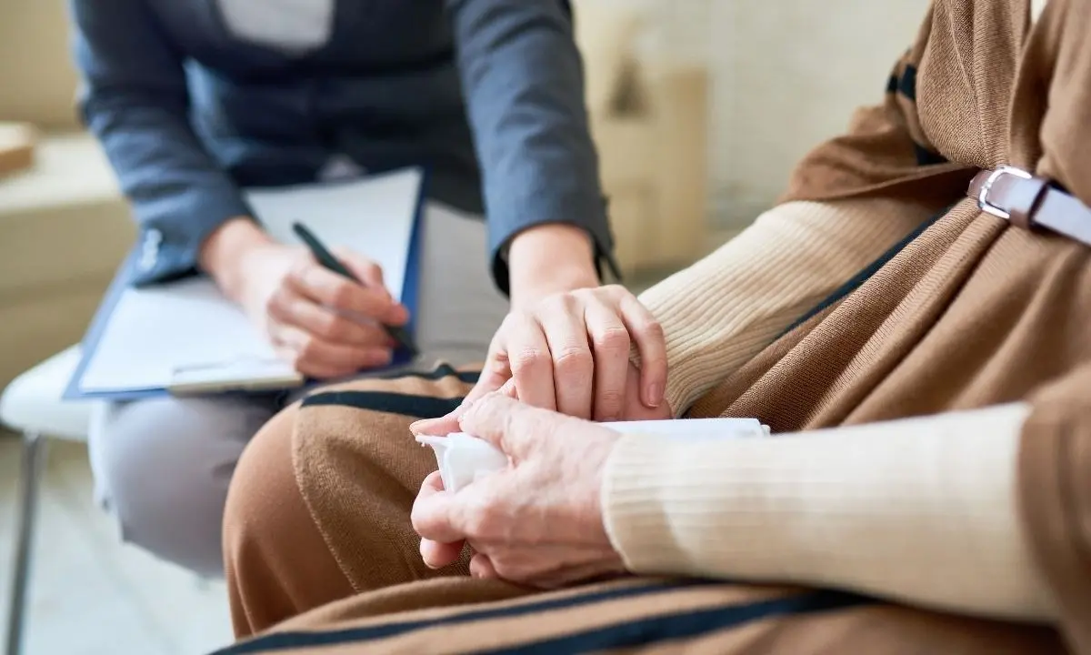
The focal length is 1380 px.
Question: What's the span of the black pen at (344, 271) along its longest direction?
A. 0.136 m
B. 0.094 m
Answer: A.

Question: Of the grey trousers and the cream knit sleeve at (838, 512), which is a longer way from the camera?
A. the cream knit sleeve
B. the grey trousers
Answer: B.

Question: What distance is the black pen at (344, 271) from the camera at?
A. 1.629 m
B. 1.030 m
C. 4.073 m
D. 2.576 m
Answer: B.

